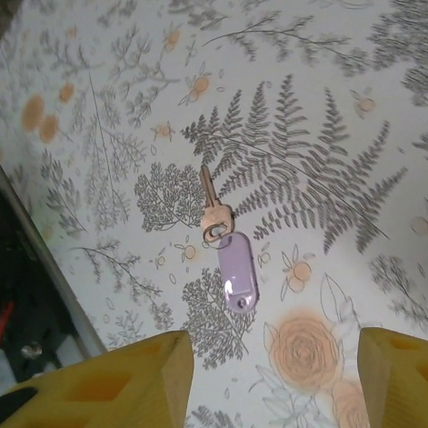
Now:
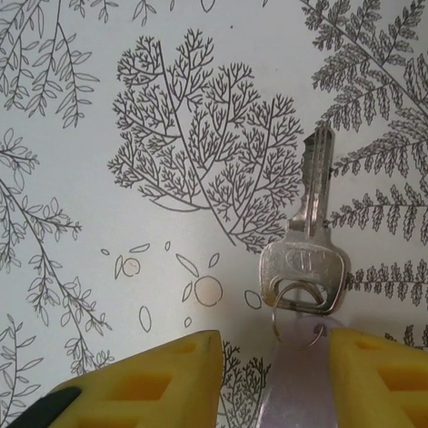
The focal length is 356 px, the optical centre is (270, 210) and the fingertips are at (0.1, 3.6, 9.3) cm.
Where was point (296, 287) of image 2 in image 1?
[216, 227]
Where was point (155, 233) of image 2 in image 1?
[165, 242]
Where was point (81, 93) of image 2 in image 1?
[126, 208]
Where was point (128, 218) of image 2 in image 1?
[154, 242]
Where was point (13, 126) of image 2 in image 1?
[108, 234]
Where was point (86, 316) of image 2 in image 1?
[152, 292]
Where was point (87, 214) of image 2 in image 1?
[140, 250]
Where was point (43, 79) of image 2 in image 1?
[113, 211]
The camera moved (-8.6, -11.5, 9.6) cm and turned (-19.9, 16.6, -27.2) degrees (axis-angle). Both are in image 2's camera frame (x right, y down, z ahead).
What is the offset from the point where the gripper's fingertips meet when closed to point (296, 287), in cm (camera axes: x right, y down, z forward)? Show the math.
Match in image 1: (216, 227)
Lens distortion: small
Corrected for the turn = (216, 227) rotated by (19.9, -16.6, 27.2) degrees = (128, 41)
Shift in y = 41 - 287 = -246 px
Pixels from centre = 41 - 210 = -169 px
Depth = (focal length × move down - pixels from centre × move ahead) / shift = (356 × (-11.5) - (-169) × 9.6) / (-246) = (-4094 - (-1622.4)) / (-246) = -2471.6 / (-246) = 10.0 cm
Right of the camera = (x - centre x) × depth / focal length = (296 - 270) × 10.0 / 356 = 0.7 cm
Down from the camera = (y - centre y) × depth / focal length = (287 - 210) × 10.0 / 356 = 2.2 cm
From the fingertips = (right, down, depth) - fingertips = (0.7, 2.2, 10.0) - (0.1, 3.6, 9.3) = (0.6, -1.4, 0.7) cm
Would closing now pinch that exact spot? maybe
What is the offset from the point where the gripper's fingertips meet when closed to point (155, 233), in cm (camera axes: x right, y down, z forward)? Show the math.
Match in image 1: (165, 242)
Lens distortion: small
Corrected for the turn = (165, 242) rotated by (19.9, -16.6, 27.2) degrees = (60, 24)
Shift in y = 24 - 233 = -209 px
Pixels from centre = 24 - 210 = -186 px
Depth = (focal length × move down - pixels from centre × move ahead) / shift = (356 × (-11.5) - (-186) × 9.6) / (-209) = (-4094 - (-1785.6)) / (-209) = -2308.4 / (-209) = 11.0 cm
Right of the camera = (x - centre x) × depth / focal length = (155 - 270) × 11.0 / 356 = -3.6 cm
Down from the camera = (y - centre y) × depth / focal length = (233 - 210) × 11.0 / 356 = 0.7 cm
From the fingertips = (right, down, depth) - fingertips = (-3.6, 0.7, 11.0) - (0.1, 3.6, 9.3) = (-3.7, -2.9, 1.7) cm
Would closing now pinch that exact spot? no
